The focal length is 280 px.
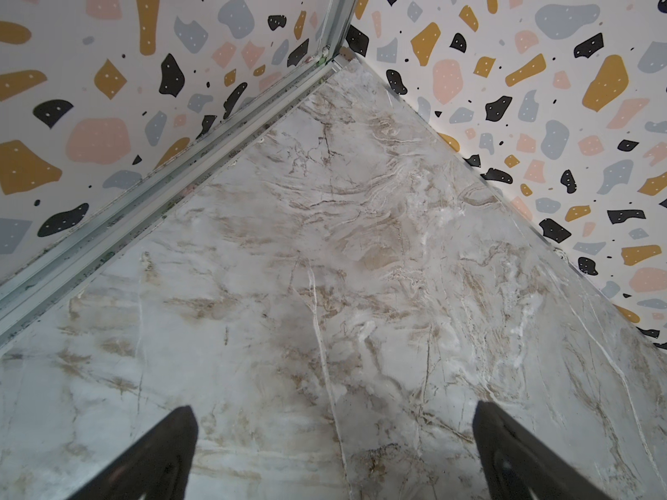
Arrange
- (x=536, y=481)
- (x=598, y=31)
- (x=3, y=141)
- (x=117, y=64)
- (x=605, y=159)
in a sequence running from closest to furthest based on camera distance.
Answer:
(x=536, y=481) → (x=3, y=141) → (x=117, y=64) → (x=598, y=31) → (x=605, y=159)

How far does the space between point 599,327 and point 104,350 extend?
0.731m

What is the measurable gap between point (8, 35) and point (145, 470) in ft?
0.866

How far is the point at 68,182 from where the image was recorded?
0.278 m

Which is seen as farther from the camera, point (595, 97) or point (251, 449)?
point (595, 97)

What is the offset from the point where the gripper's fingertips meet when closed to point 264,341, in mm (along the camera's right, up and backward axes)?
(-74, -37, -207)

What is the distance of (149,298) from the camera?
0.907ft

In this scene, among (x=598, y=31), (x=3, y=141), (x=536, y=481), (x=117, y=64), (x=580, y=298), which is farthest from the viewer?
(x=580, y=298)

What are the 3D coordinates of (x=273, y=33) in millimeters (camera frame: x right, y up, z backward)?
(-81, 272, -395)

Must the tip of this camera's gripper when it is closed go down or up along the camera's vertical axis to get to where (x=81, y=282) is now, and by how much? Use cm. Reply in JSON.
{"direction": "up", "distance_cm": 2.6}

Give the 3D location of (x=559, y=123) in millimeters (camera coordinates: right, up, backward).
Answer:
(344, 179, -432)

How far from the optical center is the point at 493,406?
87mm

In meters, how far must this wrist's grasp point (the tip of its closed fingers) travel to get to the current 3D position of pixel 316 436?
0.231

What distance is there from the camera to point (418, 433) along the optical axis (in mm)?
321

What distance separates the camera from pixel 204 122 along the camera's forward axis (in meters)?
0.389

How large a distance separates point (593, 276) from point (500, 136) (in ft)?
1.099

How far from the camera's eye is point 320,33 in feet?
1.638

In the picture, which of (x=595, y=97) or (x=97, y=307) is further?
(x=595, y=97)

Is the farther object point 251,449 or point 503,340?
point 503,340

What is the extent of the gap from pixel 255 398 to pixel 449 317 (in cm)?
27.1

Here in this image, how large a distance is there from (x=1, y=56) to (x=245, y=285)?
227 mm

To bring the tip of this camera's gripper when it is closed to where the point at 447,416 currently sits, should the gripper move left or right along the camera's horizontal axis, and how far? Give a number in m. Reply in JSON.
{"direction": "right", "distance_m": 0.141}

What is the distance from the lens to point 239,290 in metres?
0.307

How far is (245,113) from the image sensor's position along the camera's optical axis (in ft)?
1.388

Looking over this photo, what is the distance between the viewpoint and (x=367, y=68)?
1.742 ft

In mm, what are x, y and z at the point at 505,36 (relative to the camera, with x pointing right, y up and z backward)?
(240, 277, -403)
